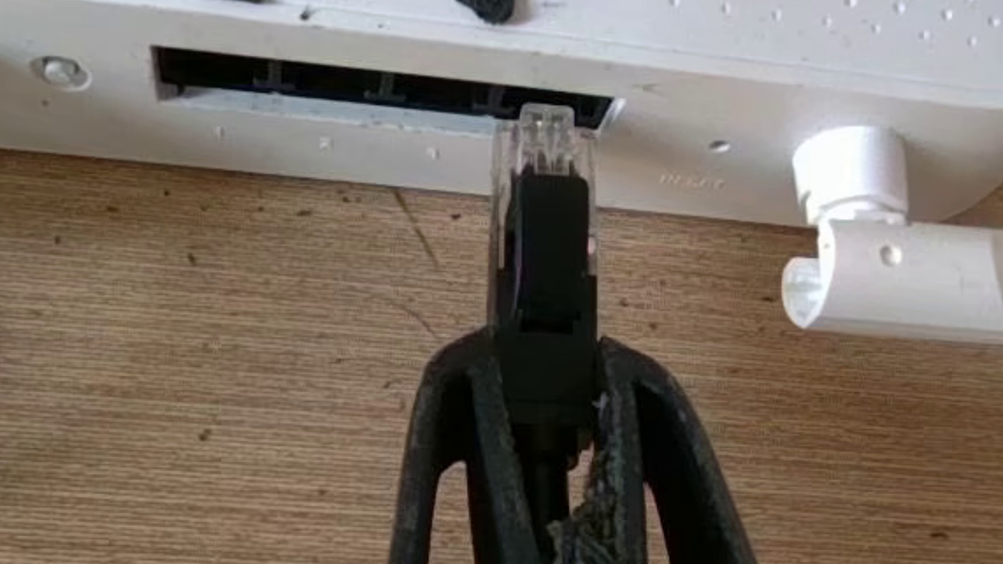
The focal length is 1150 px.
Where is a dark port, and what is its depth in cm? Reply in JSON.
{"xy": [192, 71], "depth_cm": 15.3}
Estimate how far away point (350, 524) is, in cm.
15.4
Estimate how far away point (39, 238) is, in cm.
16.2
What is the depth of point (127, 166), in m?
0.167
